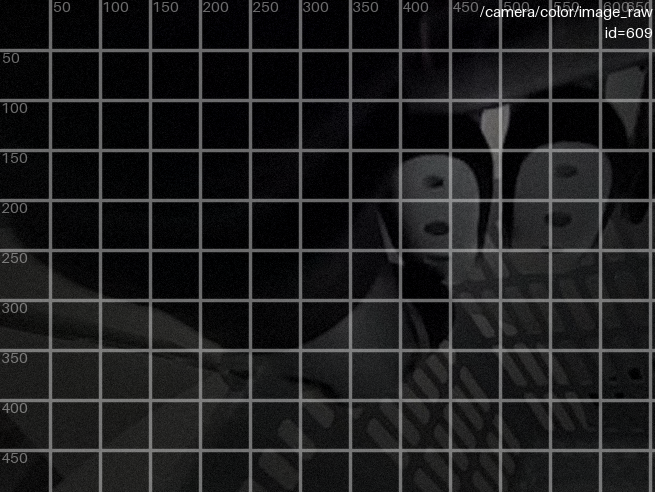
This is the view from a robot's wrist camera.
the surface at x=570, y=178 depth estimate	0.087 m
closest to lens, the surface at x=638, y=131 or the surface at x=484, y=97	the surface at x=484, y=97
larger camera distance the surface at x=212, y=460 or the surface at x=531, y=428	the surface at x=531, y=428
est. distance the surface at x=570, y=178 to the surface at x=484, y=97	0.022 m
